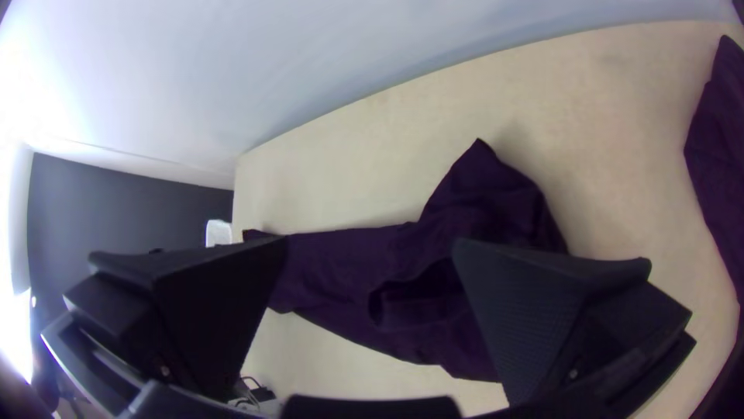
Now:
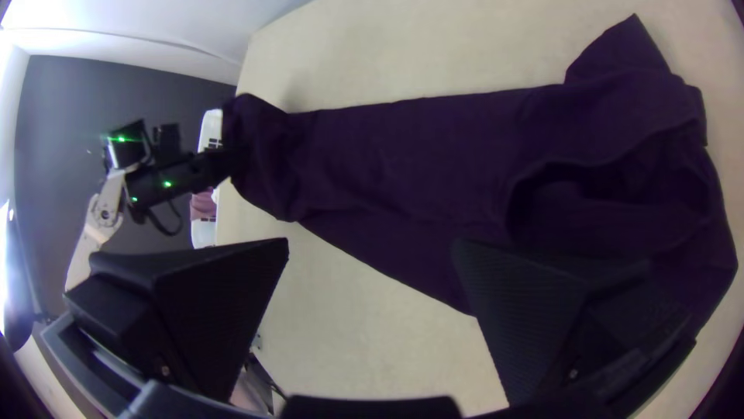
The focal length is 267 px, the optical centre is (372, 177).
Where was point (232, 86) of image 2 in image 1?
[229, 196]
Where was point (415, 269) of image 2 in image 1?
[370, 337]
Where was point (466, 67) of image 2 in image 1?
[378, 200]
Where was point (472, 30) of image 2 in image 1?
[379, 169]
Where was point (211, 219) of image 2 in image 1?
hidden
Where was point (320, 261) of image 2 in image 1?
[314, 340]
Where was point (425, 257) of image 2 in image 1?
[374, 329]
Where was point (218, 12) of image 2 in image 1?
[205, 142]
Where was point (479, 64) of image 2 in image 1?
[385, 196]
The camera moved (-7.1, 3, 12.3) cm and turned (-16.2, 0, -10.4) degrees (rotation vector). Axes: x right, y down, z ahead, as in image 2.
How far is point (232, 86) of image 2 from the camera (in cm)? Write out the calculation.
Same point in image 1: (229, 196)
Lens distortion: too large to triangulate
Depth by eye ≈ 140.8 cm
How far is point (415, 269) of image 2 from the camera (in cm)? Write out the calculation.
Same point in image 1: (370, 337)
Lens distortion: too large to triangulate
Depth by eye ≈ 22.9 cm
